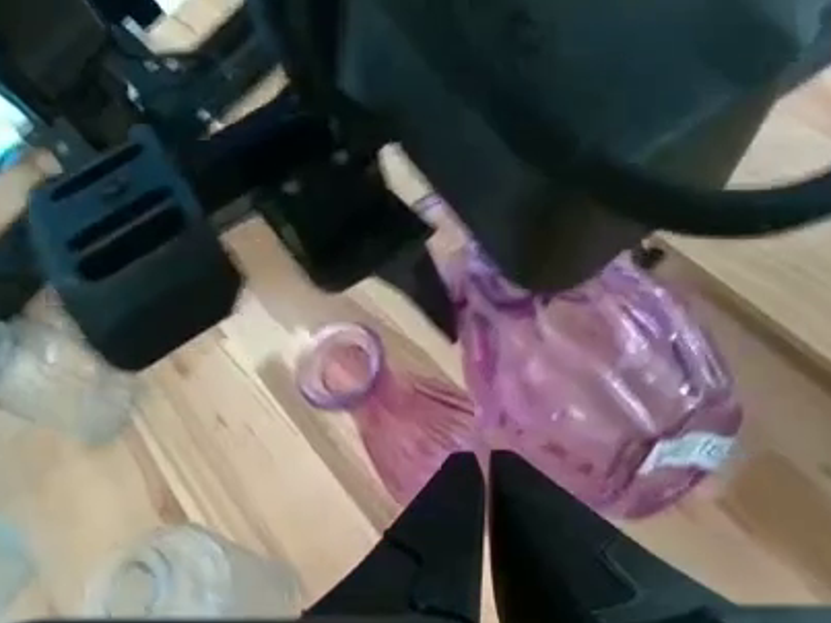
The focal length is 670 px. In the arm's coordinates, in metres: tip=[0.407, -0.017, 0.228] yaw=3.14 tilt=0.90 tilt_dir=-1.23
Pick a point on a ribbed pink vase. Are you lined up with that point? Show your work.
Ribbed pink vase: at (411, 411)
Going straight down, the gripper lands at: (646, 619)
Gap right in the image ≈ -0.077 m
Gap up in the image ≈ 0.080 m
Image right, in the arm's axes = (cos(yaw), sin(yaw)) = (cos(3.14), sin(3.14)) = (-1.000, 0.002)
Image up, in the arm's axes = (-sin(yaw), cos(yaw)) = (-0.002, -1.000)
Move = gap right * image right + gap up * image up = -0.077 * (-1.000, 0.002) + 0.080 * (-0.002, -1.000) = (0.077, -0.080) m
Goal = tip + move = (0.407, -0.017) + (0.077, -0.080) = (0.484, -0.097) m
Length of the move = sqrt(0.077^2 + (-0.080)^2) = 0.111 m
Lined up (within 0.02 m)? 0.111 >= 0.02, so no
